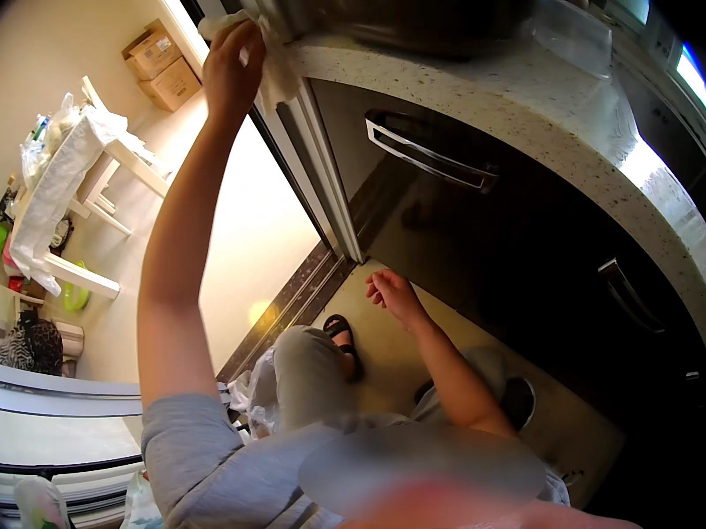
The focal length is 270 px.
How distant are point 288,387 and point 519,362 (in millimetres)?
718

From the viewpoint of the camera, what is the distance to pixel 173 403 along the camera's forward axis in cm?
15.0

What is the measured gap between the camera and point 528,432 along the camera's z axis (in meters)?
0.641

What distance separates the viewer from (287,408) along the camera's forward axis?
0.471 meters

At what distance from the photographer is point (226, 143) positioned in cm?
24.9

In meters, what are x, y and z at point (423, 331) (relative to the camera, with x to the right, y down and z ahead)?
(0.107, 0.100, 0.392)

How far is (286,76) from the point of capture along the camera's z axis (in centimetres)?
26.7

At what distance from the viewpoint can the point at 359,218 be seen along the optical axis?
101.8 centimetres

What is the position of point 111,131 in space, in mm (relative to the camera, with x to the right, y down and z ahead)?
(-1001, -579, 687)

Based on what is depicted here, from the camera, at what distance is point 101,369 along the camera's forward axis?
3.599 ft

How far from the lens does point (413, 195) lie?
3.440 ft

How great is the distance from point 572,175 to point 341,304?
83.7cm

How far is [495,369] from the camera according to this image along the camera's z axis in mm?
384

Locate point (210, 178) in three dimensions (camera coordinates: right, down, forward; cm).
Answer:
(-14.7, -9.2, 24.5)
